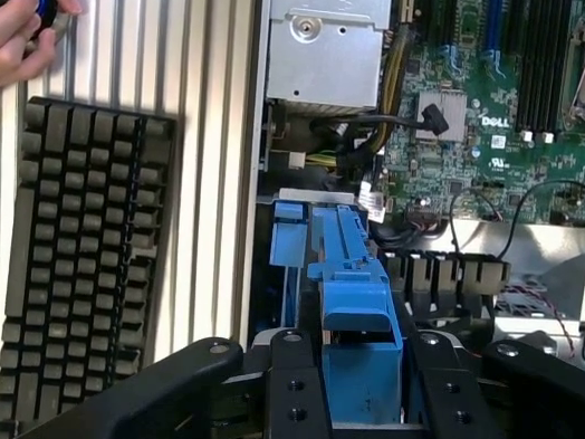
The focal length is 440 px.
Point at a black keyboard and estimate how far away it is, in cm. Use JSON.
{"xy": [95, 164], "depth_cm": 37.4}
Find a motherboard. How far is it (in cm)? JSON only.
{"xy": [542, 56], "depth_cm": 40.3}
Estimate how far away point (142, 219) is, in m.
0.377
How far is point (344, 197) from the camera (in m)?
0.265
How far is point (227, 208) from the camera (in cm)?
41.5
